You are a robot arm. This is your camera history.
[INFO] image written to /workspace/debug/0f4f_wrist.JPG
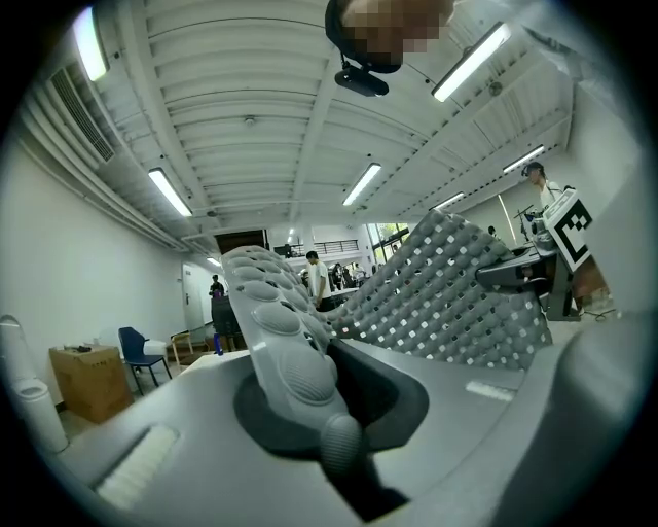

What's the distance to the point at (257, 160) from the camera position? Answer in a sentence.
It's 1.88 m away.

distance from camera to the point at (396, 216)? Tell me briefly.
4.73 m, roughly.

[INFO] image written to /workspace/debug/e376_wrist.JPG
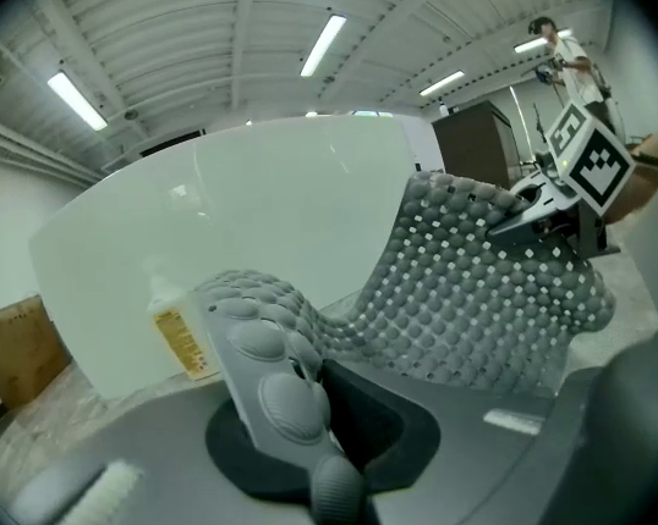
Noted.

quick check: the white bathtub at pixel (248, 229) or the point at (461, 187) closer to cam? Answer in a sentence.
That would be the point at (461, 187).

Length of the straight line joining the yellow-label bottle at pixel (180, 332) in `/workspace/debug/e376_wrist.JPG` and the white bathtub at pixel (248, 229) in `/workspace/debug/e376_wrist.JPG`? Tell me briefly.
Around 0.29 m.

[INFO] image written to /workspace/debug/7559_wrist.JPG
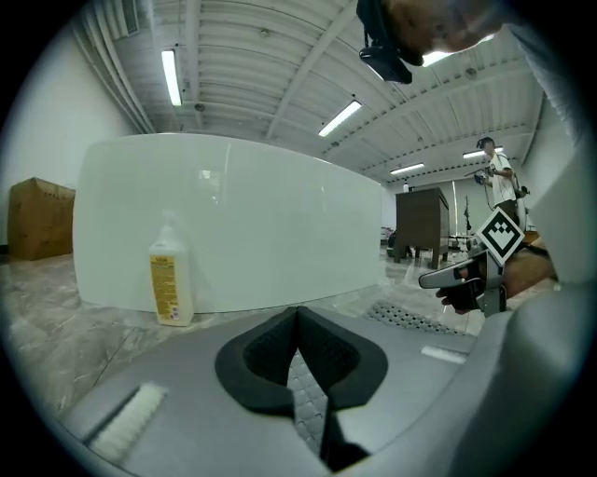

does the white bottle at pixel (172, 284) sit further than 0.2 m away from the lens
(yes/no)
Yes

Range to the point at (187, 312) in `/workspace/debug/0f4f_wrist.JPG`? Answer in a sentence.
The depth is 3.28 m.

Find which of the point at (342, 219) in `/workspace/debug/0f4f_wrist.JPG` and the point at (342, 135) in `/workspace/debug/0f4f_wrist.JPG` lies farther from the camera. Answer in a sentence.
The farther one is the point at (342, 219) in `/workspace/debug/0f4f_wrist.JPG`.

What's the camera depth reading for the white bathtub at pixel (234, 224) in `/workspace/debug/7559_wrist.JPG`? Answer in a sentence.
That's 0.40 m.

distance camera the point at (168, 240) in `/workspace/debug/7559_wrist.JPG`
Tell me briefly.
0.31 m, roughly.

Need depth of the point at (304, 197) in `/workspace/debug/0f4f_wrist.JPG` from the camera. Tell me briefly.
Depth: 3.13 m.

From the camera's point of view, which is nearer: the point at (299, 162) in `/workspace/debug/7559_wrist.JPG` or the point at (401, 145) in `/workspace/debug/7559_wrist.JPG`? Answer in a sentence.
It looks like the point at (299, 162) in `/workspace/debug/7559_wrist.JPG` is nearer.

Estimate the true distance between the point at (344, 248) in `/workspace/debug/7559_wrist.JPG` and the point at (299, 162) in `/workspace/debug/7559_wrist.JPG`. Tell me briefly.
Estimated: 0.39 m.

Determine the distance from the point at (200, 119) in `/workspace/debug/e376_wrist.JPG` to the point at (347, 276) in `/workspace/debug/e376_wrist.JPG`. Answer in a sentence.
I get 3.82 m.

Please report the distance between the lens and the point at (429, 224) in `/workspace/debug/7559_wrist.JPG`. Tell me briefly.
Estimated at 1.04 m.

